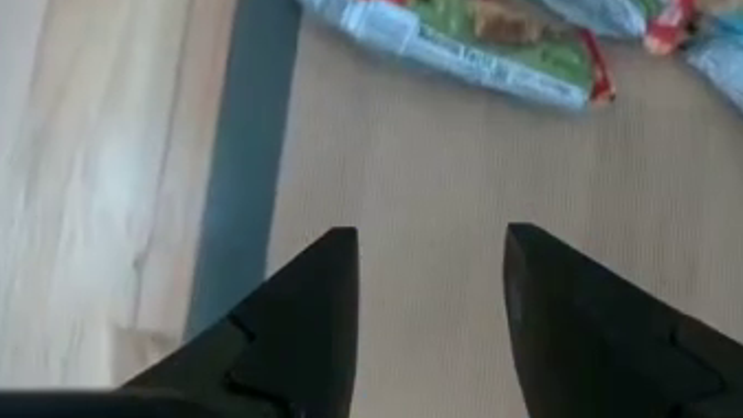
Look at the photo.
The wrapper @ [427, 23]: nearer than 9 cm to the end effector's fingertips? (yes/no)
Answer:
No
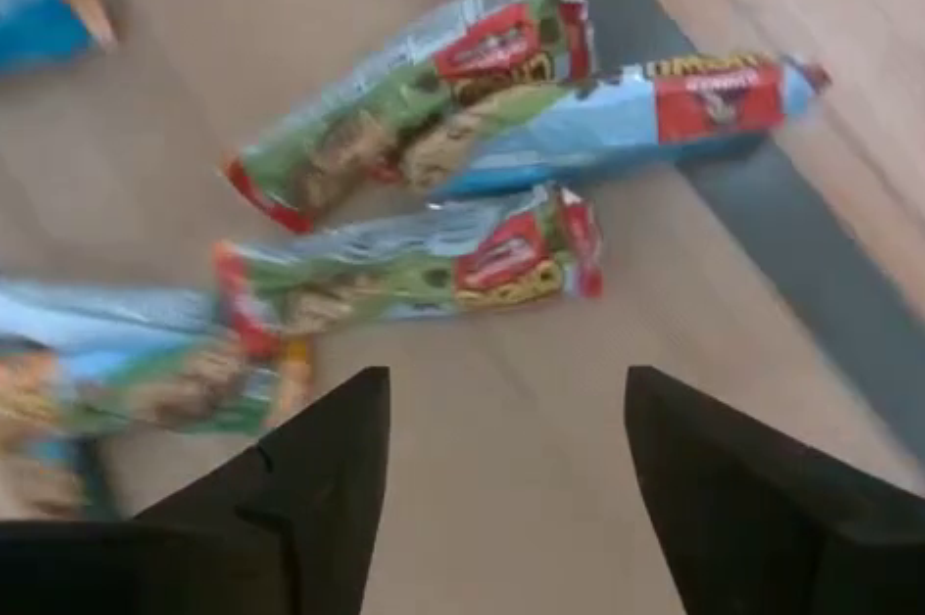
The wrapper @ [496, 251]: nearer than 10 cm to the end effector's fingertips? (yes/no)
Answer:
Yes
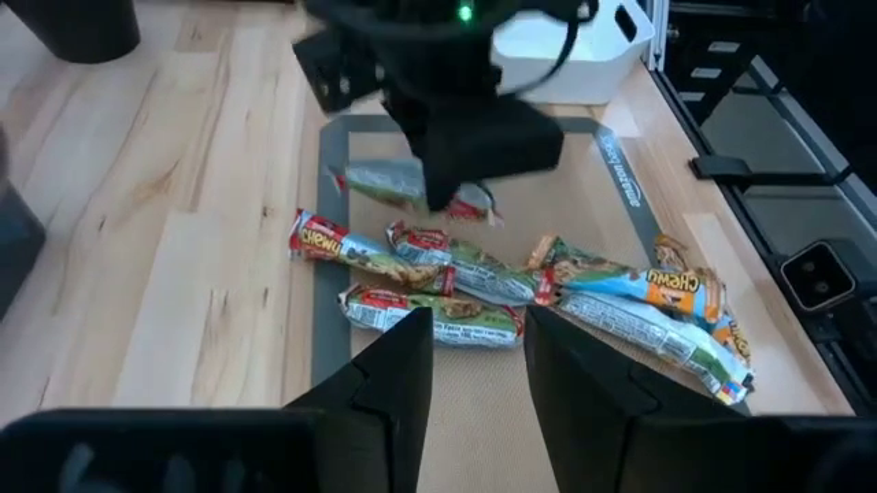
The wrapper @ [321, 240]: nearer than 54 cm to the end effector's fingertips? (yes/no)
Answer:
Yes
